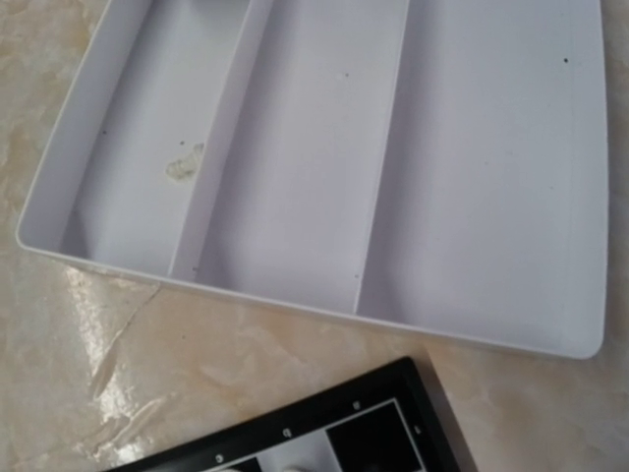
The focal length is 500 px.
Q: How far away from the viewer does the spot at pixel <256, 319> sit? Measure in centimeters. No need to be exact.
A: 24
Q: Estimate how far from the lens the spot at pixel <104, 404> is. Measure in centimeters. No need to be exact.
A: 23
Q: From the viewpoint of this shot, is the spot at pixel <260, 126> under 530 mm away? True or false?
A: true
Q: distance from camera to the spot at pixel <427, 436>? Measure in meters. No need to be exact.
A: 0.20
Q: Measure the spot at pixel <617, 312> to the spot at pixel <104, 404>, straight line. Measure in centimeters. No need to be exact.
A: 26
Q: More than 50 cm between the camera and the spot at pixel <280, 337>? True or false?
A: false
